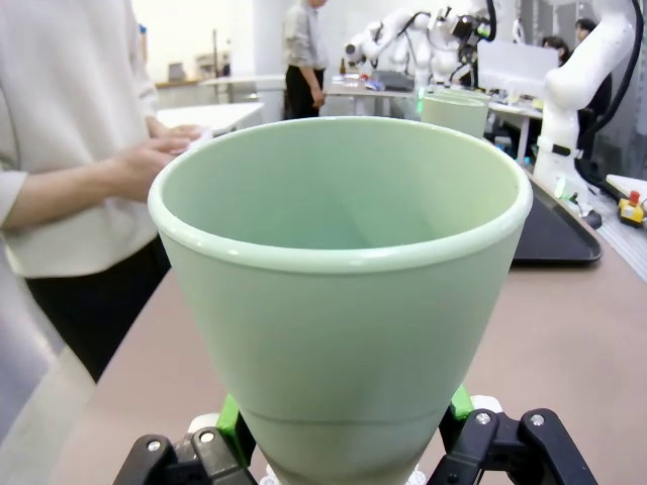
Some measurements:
Can you see whether the spot at pixel (272, 159) or the spot at pixel (172, 358) is farther from the camera?
the spot at pixel (172, 358)
Can you see whether the spot at pixel (375, 177) or the spot at pixel (188, 68) is farther from the camera?
the spot at pixel (188, 68)
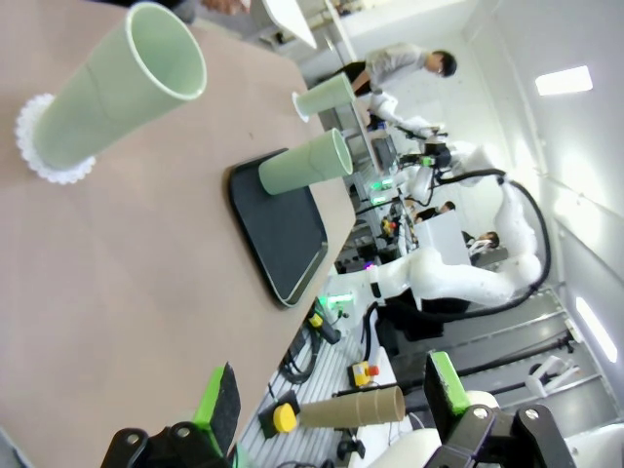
Can you see whether the spot at pixel (245, 358) or the spot at pixel (565, 111) is farther from the camera?
the spot at pixel (565, 111)
Can you see whether the spot at pixel (179, 187) or the spot at pixel (44, 448) is farther from the camera?
the spot at pixel (179, 187)
